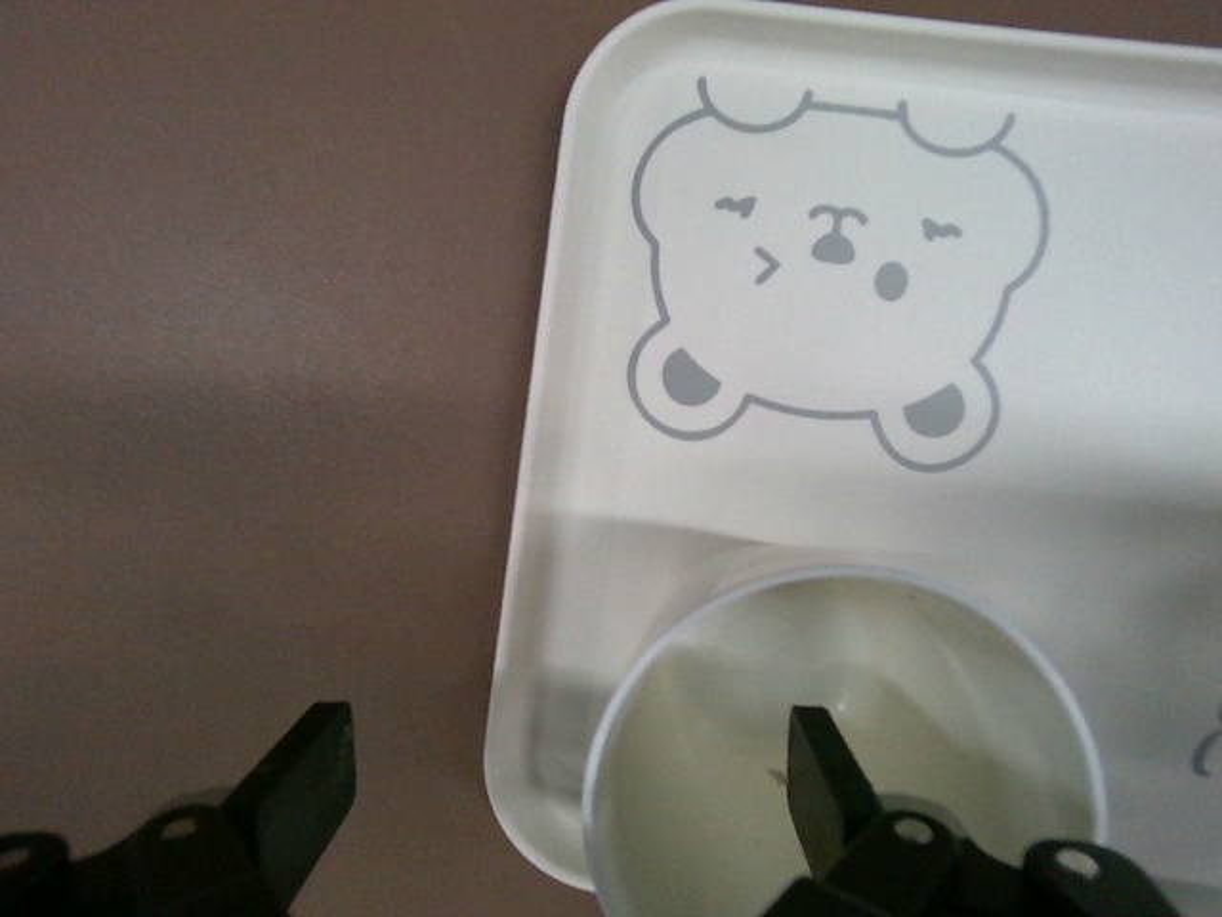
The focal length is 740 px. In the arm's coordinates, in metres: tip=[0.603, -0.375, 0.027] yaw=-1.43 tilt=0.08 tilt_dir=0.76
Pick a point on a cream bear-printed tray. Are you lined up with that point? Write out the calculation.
Cream bear-printed tray: pixel (881, 310)
Going straight down, the gripper lands at: (583, 699)
Gap right in the image: about 0.079 m
Gap up in the image: about 0.099 m
Image right, in the arm's axes = (cos(yaw), sin(yaw)) = (cos(-1.43), sin(-1.43)) = (0.140, -0.990)
Image up, in the arm's axes = (-sin(yaw), cos(yaw)) = (0.990, 0.140)
Move = gap right * image right + gap up * image up = 0.079 * (0.140, -0.990) + 0.099 * (0.990, 0.140) = (0.109, -0.064) m
Target = tip + move = (0.603, -0.375) + (0.109, -0.064) = (0.712, -0.439) m
Distance to move = sqrt(0.109^2 + (-0.064)^2) = 0.126 m
Lined up (within 0.02 m)? 0.126 >= 0.02, so no
